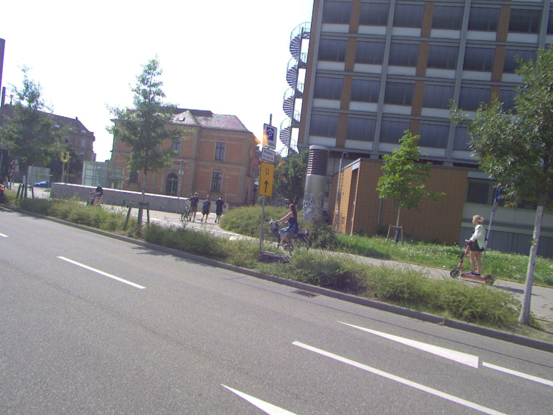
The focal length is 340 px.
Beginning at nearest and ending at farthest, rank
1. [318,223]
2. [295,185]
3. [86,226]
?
[86,226] < [318,223] < [295,185]

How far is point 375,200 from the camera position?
21.4 metres

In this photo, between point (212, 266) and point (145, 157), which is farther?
point (145, 157)

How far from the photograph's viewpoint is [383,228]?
21.2 m

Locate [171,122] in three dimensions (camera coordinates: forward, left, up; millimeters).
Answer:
(12440, 3800, 2961)

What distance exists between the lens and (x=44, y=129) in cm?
1938

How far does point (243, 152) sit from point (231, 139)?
7.96ft

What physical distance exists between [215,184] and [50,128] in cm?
3369

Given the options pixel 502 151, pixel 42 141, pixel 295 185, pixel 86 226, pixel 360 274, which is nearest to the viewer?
pixel 502 151

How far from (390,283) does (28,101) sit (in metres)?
21.4

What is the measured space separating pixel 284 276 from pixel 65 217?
38.1ft

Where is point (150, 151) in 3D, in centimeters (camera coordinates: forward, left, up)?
(1196, 437, 186)

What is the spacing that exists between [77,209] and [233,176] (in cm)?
3341

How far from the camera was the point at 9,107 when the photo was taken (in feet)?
58.0

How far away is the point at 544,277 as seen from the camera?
10.8 meters

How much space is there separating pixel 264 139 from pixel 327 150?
6546 millimetres

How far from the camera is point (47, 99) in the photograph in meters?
19.7

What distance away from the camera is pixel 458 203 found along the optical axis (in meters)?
20.4

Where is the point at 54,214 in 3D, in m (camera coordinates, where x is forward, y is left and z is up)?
(15.37, 9.98, -0.30)

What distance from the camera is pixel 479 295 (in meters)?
6.41

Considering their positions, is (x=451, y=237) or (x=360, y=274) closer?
(x=360, y=274)

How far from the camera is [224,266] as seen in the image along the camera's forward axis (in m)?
8.76

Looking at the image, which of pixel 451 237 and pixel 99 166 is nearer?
pixel 451 237
